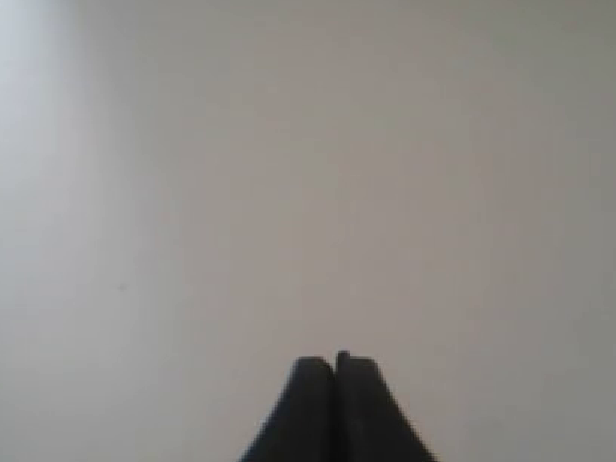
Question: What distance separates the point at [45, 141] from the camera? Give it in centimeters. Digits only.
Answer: 35.3

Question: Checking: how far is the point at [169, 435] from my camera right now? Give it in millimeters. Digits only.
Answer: 244

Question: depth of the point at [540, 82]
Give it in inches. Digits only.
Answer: 14.6

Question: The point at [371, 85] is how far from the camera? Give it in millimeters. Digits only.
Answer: 375

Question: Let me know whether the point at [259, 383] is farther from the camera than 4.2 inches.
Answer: yes

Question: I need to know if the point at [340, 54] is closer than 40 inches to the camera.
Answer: yes

